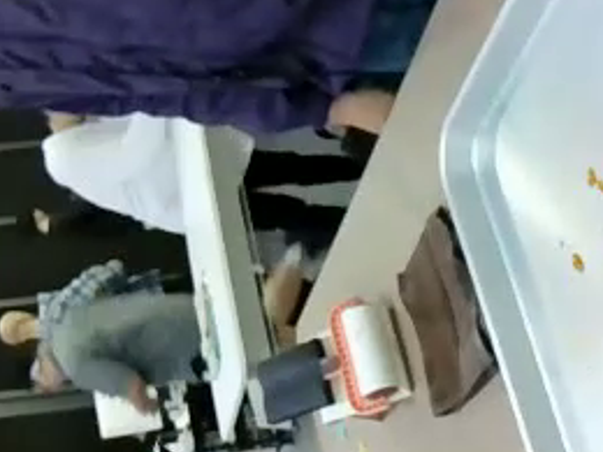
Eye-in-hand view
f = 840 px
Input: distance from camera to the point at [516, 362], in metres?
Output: 0.647
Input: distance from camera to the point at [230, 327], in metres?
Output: 2.268
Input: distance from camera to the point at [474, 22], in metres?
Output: 0.703
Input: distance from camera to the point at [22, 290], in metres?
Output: 6.389
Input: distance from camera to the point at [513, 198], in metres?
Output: 0.663
